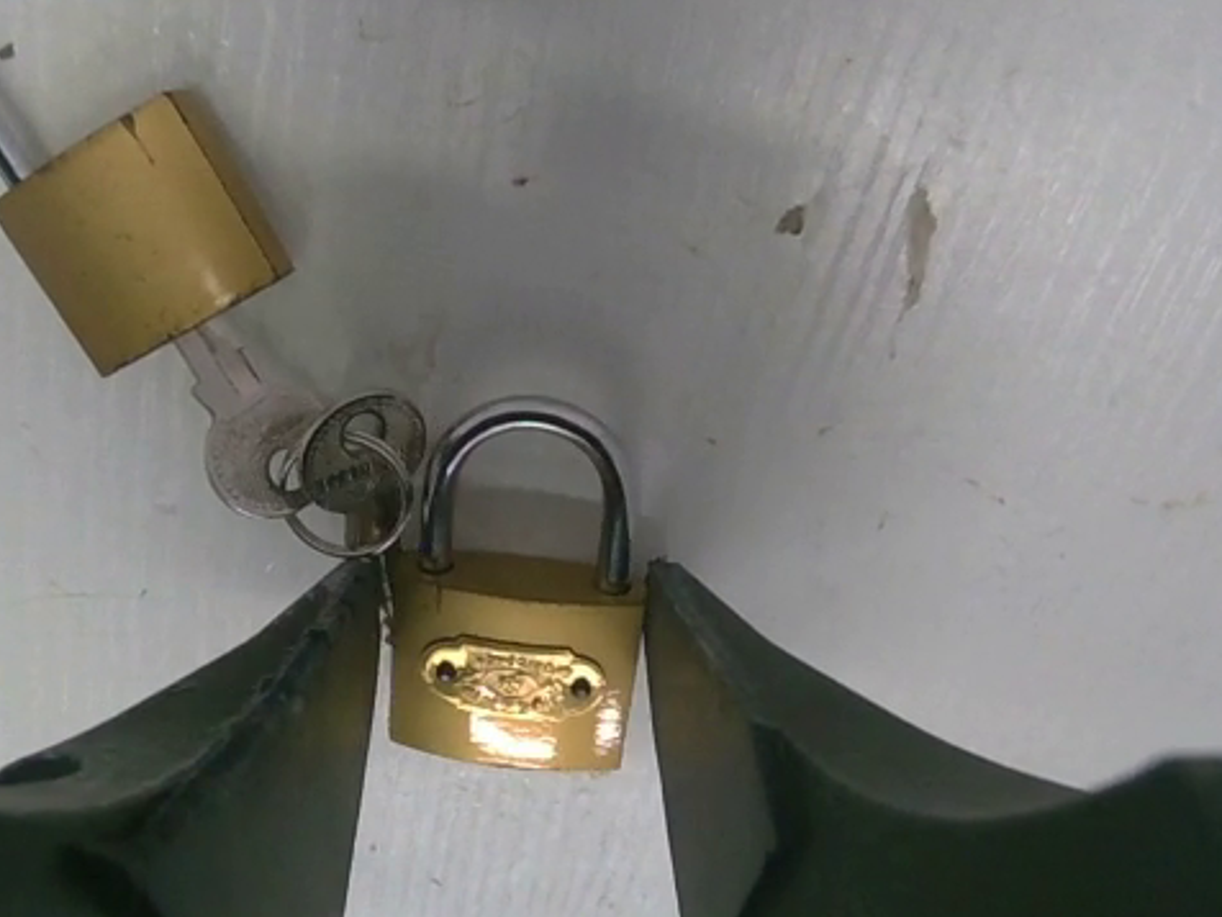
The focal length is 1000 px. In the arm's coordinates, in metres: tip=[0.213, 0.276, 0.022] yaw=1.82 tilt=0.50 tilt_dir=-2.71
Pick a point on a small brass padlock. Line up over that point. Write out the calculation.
Small brass padlock: pixel (514, 651)
Where the gripper would land: (512, 585)
Gap right in the image ≈ 0.001 m
Gap up in the image ≈ -0.007 m
Image right, in the arm's axes = (cos(yaw), sin(yaw)) = (cos(1.82), sin(1.82)) = (-0.247, 0.969)
Image up, in the arm's axes = (-sin(yaw), cos(yaw)) = (-0.969, -0.247)
Move = gap right × image right + gap up × image up = 0.001 × (-0.247, 0.969) + (-0.007) × (-0.969, -0.247) = (0.007, 0.003) m
Goal = tip + move = (0.213, 0.276) + (0.007, 0.003) = (0.220, 0.279) m
Length of the move = √(0.007² + 0.003²) = 0.008 m
Lined up already (within 0.02 m)? 0.008 < 0.02, so yes
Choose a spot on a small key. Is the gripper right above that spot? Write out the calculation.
Small key: pixel (258, 422)
Where the gripper would land: (512, 585)
Gap right in the image ≈ -0.037 m
Gap up in the image ≈ 0.024 m
Image right, in the arm's axes = (cos(yaw), sin(yaw)) = (cos(1.82), sin(1.82)) = (-0.247, 0.969)
Image up, in the arm's axes = (-sin(yaw), cos(yaw)) = (-0.969, -0.247)
Move = gap right × image right + gap up × image up = -0.037 × (-0.247, 0.969) + 0.024 × (-0.969, -0.247) = (-0.014, -0.042) m
Goal = tip + move = (0.213, 0.276) + (-0.014, -0.042) = (0.199, 0.234) m
Length of the move = √((-0.014)² + (-0.042)²) = 0.044 m
Lined up (within 0.02 m)? 0.044 ≥ 0.02, so no
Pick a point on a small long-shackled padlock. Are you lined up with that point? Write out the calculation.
Small long-shackled padlock: pixel (139, 229)
Where the gripper would land: (512, 585)
Gap right in the image ≈ -0.045 m
Gap up in the image ≈ 0.053 m
Image right, in the arm's axes = (cos(yaw), sin(yaw)) = (cos(1.82), sin(1.82)) = (-0.247, 0.969)
Image up, in the arm's axes = (-sin(yaw), cos(yaw)) = (-0.969, -0.247)
Move = gap right × image right + gap up × image up = -0.045 × (-0.247, 0.969) + 0.053 × (-0.969, -0.247) = (-0.040, -0.057) m
Goal = tip + move = (0.213, 0.276) + (-0.040, -0.057) = (0.173, 0.219) m
Length of the move = √((-0.040)² + (-0.057)²) = 0.070 m
Lined up (within 0.02 m)? 0.070 ≥ 0.02, so no
